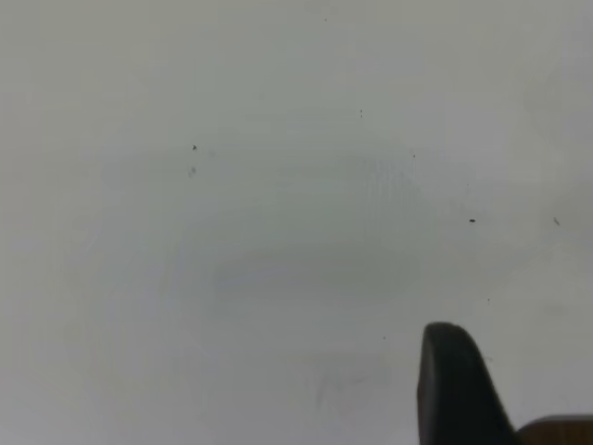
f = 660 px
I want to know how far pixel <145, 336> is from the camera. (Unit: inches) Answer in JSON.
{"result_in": 17.2}

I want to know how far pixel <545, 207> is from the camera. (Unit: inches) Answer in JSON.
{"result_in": 18.4}

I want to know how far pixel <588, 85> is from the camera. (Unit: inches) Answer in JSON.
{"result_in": 20.2}

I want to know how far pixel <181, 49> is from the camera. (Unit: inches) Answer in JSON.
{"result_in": 21.5}

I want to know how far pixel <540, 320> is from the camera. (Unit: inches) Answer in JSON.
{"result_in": 17.0}

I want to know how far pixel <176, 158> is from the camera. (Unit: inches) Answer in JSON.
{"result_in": 19.6}

